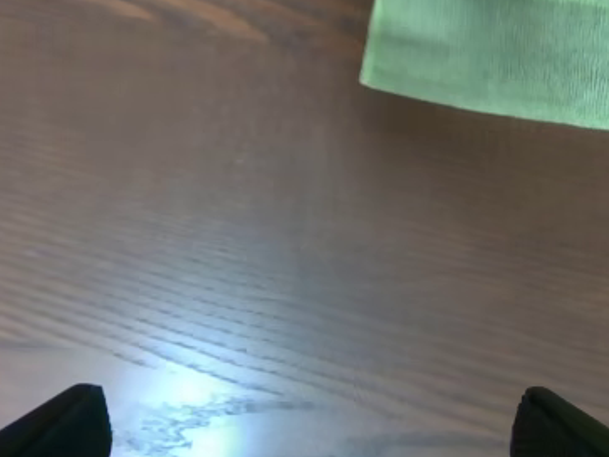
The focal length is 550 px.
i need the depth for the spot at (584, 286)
28.2 centimetres
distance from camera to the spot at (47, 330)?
29.0 centimetres
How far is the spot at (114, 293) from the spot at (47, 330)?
4.2 centimetres
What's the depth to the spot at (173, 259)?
28.6 centimetres
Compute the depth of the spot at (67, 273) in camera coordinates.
28.8 centimetres
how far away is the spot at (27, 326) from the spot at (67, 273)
3.6 centimetres
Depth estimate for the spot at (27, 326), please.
29.0 centimetres
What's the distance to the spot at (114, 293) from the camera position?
28.8 centimetres
